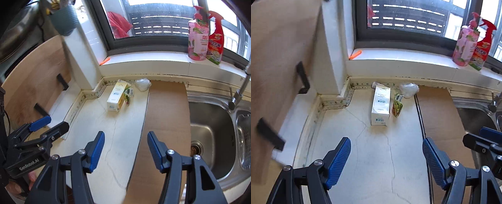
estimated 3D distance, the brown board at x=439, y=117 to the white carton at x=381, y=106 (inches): 8
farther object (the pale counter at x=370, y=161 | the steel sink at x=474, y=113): steel sink
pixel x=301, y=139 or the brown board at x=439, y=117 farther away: brown board at x=439, y=117
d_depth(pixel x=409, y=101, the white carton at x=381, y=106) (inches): 3
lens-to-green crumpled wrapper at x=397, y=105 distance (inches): 14
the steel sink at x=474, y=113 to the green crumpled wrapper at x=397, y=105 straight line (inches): 17
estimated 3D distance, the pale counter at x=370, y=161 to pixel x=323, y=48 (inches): 13
